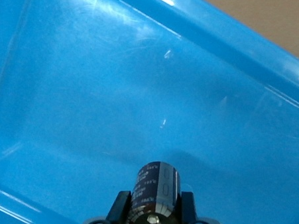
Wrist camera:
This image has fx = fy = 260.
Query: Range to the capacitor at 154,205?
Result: Maybe 12.8 centimetres.
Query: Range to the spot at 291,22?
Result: Maybe 17.1 centimetres.
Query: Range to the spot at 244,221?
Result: Maybe 21.8 centimetres.
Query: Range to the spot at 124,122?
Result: Maybe 20.7 centimetres.
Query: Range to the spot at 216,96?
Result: Maybe 19.1 centimetres.
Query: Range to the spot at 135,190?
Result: Maybe 14.9 centimetres.
